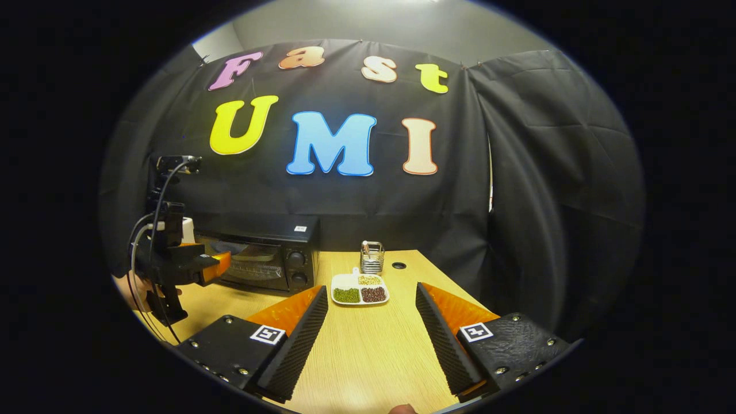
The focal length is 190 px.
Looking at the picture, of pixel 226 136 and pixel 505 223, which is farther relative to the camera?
pixel 505 223

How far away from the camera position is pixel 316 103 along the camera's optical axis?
2.062 ft

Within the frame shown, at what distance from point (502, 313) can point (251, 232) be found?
3.646 feet

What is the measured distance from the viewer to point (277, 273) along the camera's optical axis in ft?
1.313

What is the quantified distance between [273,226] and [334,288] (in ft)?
0.872

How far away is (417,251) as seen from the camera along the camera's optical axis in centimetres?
81.9

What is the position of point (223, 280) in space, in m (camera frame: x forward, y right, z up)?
(0.387, -0.444, -0.240)

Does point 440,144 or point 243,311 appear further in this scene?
point 440,144

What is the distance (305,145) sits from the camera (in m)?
0.656

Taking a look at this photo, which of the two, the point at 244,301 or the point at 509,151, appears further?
the point at 509,151

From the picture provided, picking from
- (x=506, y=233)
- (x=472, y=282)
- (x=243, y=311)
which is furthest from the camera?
(x=472, y=282)

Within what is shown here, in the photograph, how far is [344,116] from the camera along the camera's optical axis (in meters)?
0.662

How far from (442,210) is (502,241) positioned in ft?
1.173

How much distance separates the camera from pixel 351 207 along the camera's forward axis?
2.413 ft

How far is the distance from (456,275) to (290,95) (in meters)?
1.274

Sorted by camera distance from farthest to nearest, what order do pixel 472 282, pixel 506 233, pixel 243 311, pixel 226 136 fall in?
pixel 472 282
pixel 506 233
pixel 226 136
pixel 243 311

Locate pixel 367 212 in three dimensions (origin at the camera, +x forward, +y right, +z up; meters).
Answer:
(0.750, -0.012, -0.007)

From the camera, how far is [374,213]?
0.755 m

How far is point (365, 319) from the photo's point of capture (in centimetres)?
37.1

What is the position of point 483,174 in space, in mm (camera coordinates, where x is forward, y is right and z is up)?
(778, 565, 206)

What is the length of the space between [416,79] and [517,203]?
835 mm

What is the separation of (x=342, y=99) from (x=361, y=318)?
0.884 metres

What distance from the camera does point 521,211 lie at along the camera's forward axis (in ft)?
1.992
